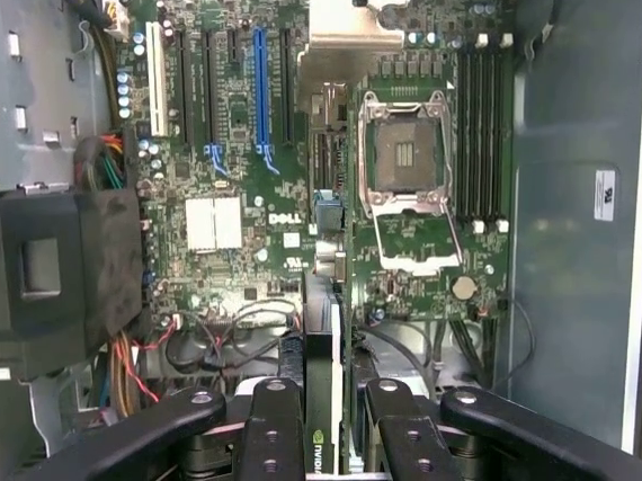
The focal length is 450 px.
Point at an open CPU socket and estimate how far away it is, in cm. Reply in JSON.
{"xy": [406, 153], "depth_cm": 36.4}
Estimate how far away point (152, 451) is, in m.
0.08
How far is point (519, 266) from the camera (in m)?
0.36
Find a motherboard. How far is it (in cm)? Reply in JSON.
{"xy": [237, 167], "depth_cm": 36.2}
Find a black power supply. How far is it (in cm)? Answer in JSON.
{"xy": [43, 267], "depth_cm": 23.6}
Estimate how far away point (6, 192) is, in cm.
22.1
